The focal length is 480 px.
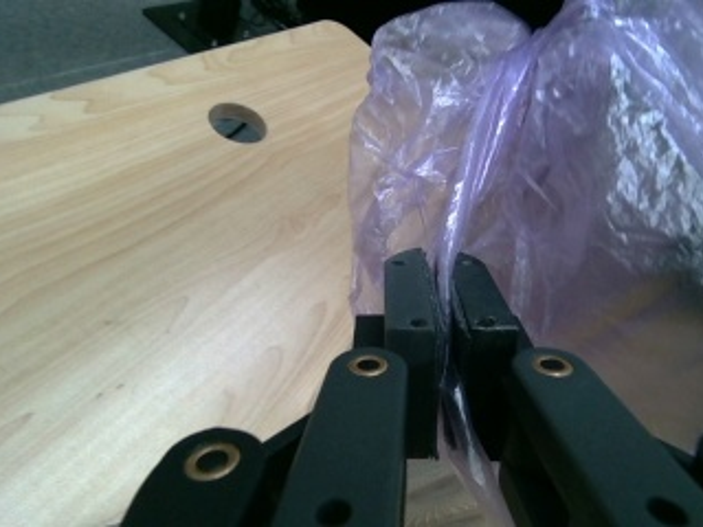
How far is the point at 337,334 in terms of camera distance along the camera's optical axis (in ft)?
1.089

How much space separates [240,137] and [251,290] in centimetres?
15.2

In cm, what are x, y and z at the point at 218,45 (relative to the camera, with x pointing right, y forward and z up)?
(-41.4, 152.7, 68.6)

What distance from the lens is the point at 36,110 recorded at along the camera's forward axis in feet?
1.136

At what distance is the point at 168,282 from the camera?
0.309 metres

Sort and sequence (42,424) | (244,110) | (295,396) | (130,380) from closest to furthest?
(42,424)
(130,380)
(295,396)
(244,110)

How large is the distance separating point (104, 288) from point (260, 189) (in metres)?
0.138

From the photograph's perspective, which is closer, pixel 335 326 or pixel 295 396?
pixel 295 396

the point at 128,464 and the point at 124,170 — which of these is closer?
the point at 128,464

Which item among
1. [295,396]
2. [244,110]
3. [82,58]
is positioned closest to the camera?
[295,396]

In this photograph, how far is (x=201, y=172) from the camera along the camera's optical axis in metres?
0.370

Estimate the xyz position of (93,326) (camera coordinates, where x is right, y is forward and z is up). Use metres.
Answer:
(-0.143, 0.277, -0.035)

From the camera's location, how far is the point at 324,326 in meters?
0.332

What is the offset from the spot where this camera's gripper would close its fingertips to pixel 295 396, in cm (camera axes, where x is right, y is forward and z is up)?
(-5.2, 18.4, -7.4)

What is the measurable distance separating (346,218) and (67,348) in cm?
21.6

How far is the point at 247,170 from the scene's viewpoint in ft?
1.278

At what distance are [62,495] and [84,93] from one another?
0.283 m

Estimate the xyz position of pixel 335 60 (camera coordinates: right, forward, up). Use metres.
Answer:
(-0.018, 0.533, 0.226)

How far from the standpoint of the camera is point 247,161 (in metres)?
0.395

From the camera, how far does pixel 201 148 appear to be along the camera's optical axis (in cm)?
38.4

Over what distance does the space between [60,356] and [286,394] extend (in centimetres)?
12.2

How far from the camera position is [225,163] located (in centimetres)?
38.4

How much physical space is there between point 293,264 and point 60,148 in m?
0.174

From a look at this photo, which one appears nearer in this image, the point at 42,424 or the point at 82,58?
the point at 42,424

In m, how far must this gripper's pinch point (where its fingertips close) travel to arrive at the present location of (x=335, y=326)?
0.227

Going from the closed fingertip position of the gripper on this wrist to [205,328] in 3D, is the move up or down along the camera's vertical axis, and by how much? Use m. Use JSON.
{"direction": "down", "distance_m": 0.032}
